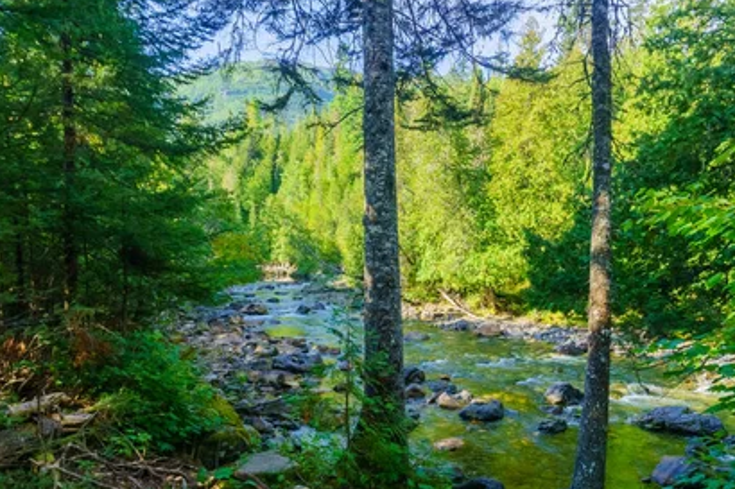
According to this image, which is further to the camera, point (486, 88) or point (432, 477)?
point (486, 88)

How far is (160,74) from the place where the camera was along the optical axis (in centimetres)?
807

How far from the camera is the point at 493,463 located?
8858 millimetres

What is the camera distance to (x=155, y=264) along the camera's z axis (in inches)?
288

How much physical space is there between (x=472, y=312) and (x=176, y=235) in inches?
833

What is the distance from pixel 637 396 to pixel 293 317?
16.3 m

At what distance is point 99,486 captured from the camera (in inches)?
161

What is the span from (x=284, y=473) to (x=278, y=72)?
4795 millimetres

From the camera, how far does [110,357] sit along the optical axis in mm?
5912

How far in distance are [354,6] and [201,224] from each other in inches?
191

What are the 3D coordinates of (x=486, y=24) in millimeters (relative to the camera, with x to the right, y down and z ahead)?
(1414, -2657, 6457)

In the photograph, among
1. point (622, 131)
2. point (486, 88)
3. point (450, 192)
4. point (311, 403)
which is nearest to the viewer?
point (311, 403)

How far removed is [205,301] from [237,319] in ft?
52.2

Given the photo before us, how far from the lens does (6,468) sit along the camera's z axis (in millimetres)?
3924

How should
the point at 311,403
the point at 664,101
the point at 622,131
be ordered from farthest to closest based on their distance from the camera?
1. the point at 622,131
2. the point at 664,101
3. the point at 311,403

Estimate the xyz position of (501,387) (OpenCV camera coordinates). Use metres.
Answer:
(3.52, 3.87, 13.30)

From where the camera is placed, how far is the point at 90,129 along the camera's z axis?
7311 mm

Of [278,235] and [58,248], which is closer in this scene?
[58,248]

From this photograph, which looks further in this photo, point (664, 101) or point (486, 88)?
point (664, 101)

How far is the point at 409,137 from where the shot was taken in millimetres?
26183

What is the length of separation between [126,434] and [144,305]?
9.80 feet

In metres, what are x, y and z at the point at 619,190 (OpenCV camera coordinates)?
(3.61, -0.74, 7.62)

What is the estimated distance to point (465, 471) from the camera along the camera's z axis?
8400mm
